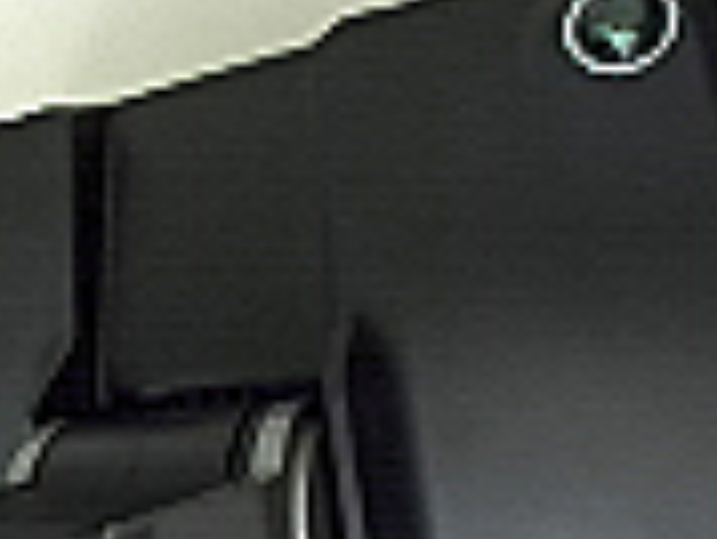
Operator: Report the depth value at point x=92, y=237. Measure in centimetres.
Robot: Estimated at 51.7 centimetres.
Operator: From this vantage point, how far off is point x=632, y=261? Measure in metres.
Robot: Somewhere near 0.411 metres.
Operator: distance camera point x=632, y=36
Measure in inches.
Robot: Somewhere near 16.1 inches.
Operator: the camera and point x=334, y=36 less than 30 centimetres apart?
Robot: no
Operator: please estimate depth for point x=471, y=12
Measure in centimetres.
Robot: Roughly 43.9 centimetres.
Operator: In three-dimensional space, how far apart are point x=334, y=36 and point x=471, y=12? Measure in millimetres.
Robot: Somewhere around 82 millimetres.
